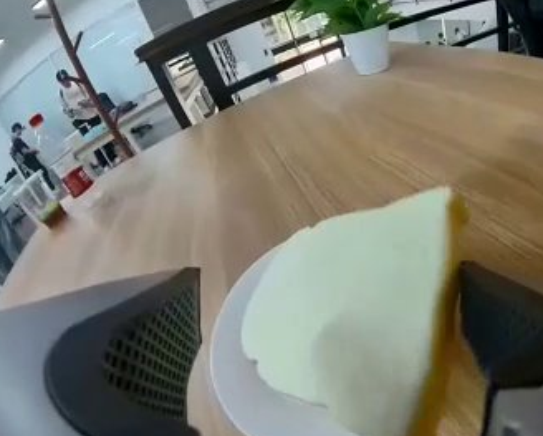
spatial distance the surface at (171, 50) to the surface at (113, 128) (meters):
0.444
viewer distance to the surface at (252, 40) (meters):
5.781
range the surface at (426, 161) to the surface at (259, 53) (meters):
7.241
